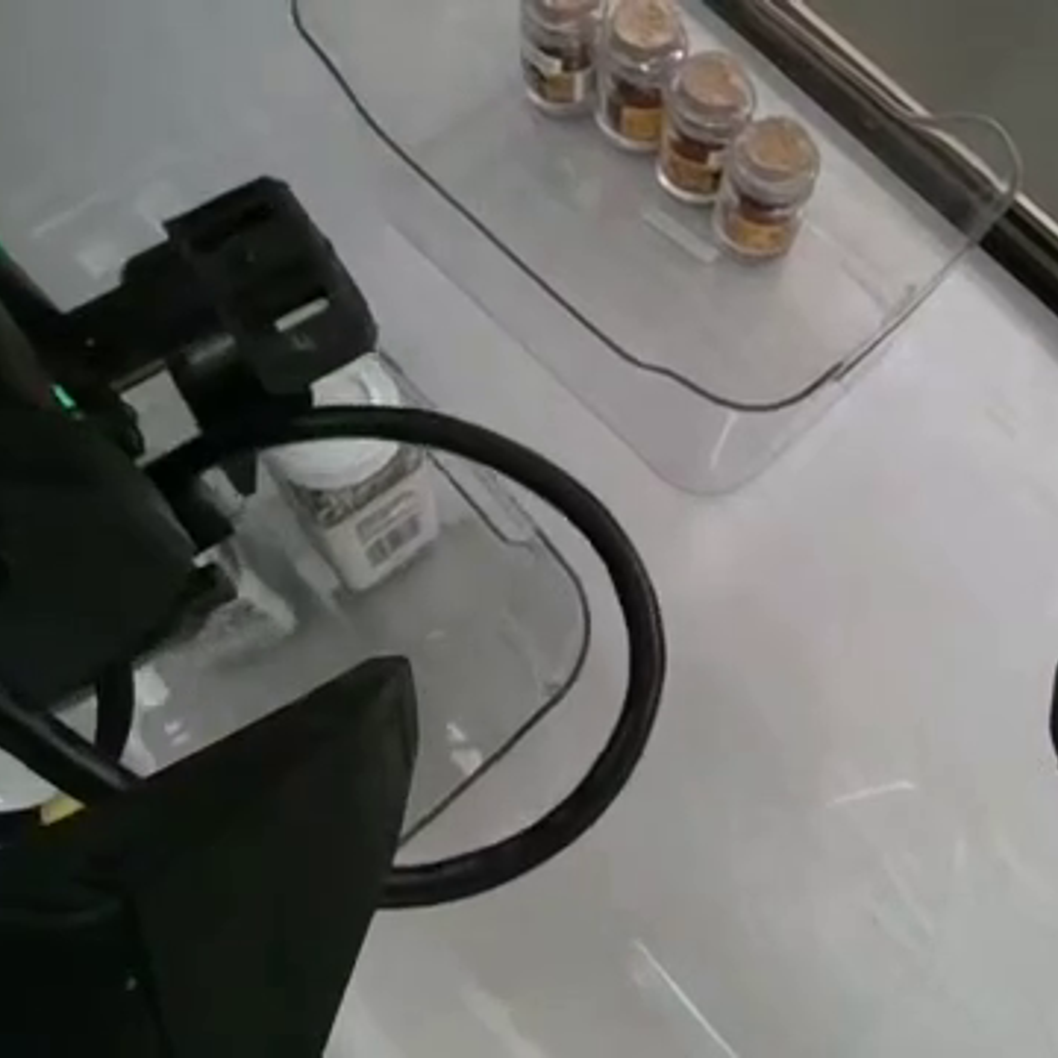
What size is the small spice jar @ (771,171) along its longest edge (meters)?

0.061 m.

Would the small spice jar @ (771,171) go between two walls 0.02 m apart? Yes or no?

No.

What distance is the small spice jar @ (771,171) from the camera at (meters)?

0.400 m.

